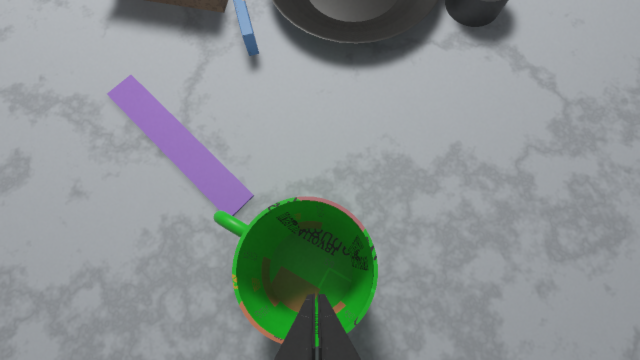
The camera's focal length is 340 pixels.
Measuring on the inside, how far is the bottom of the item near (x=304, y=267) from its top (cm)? 7.9
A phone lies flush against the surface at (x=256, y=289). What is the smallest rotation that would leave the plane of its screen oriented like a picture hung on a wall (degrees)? 6
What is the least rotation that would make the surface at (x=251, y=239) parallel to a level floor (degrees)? 88
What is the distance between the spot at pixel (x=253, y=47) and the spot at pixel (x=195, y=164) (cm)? 13.2
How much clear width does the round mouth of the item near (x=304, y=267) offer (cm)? 8.6
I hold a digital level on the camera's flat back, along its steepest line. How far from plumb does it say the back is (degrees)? 74
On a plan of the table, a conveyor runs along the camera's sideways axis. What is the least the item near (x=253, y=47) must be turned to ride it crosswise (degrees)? 11
